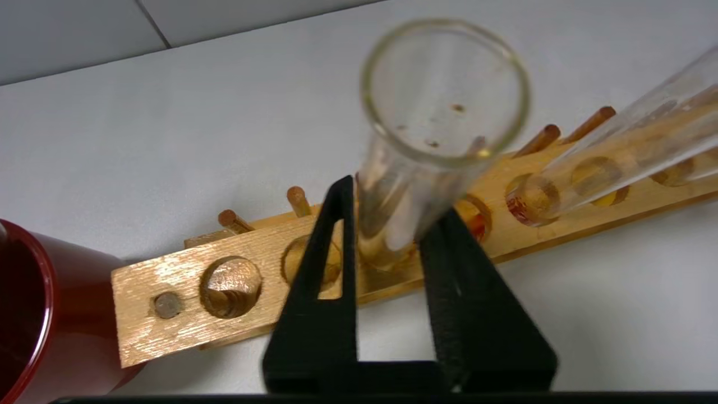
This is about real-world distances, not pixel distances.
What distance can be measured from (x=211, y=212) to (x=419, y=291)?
0.14 meters

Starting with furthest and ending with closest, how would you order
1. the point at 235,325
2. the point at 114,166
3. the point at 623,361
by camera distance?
1. the point at 114,166
2. the point at 623,361
3. the point at 235,325

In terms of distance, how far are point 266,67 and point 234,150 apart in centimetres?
7.0

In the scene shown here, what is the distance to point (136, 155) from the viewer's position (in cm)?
24.6

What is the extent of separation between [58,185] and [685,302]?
40.2 centimetres

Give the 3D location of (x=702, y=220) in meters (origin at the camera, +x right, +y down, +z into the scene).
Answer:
(0.222, 0.014, 0.230)

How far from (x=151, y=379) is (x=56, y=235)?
0.11 metres

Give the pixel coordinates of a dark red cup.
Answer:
[33,313]

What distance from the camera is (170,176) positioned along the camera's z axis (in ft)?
0.79

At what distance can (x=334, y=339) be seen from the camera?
72 millimetres

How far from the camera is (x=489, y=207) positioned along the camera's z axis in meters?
0.14

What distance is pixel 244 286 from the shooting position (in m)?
0.13

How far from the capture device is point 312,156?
0.799 feet

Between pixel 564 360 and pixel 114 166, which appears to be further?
pixel 114 166

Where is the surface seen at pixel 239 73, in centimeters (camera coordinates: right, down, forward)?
(-8.6, -9.3, 26.6)

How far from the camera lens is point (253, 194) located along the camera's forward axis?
23.5 cm

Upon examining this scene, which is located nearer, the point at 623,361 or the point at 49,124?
the point at 623,361

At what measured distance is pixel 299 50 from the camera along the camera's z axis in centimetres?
27.2
